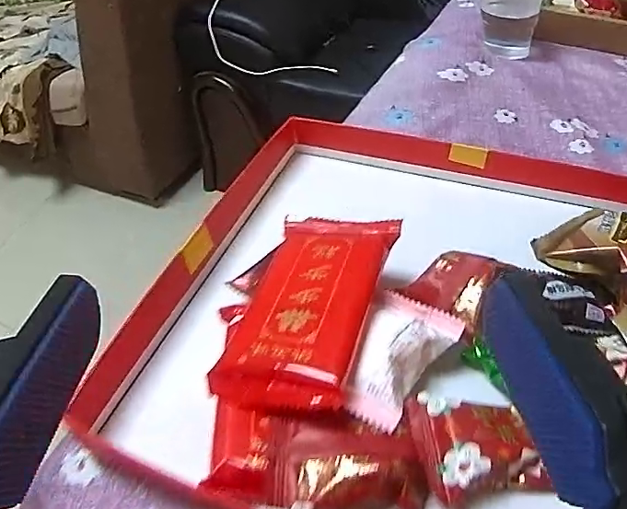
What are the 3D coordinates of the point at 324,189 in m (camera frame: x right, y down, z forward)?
(0.007, -0.043, 0.375)

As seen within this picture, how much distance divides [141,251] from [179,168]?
0.923 feet

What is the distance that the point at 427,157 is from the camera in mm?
373

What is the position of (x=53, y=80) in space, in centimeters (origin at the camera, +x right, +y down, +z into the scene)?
(-74.6, -47.2, 144.9)

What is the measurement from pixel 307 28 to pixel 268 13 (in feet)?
0.399

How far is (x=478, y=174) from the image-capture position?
0.365 meters

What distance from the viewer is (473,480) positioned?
202 millimetres

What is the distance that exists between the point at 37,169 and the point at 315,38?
108.3 centimetres

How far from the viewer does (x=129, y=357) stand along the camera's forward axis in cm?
26.0

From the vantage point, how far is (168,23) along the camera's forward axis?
1332 millimetres

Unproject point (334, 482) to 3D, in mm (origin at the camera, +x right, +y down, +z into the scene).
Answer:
(8, 87, 203)

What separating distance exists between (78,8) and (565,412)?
144.3cm

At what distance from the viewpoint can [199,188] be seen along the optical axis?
1.681 metres

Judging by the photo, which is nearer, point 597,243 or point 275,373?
point 275,373

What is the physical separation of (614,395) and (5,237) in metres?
1.766

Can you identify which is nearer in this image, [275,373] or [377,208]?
[275,373]

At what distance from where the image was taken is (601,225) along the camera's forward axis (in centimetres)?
28.1

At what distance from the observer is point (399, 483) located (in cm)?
20.6

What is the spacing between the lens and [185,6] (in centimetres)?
135.9

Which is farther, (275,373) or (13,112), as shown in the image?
(13,112)

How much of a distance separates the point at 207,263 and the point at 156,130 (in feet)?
4.152

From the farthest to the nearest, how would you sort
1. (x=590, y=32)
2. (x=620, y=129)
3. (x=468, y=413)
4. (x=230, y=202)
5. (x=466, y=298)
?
(x=590, y=32) → (x=620, y=129) → (x=230, y=202) → (x=466, y=298) → (x=468, y=413)

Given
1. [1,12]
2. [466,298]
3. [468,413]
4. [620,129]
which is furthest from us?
[1,12]
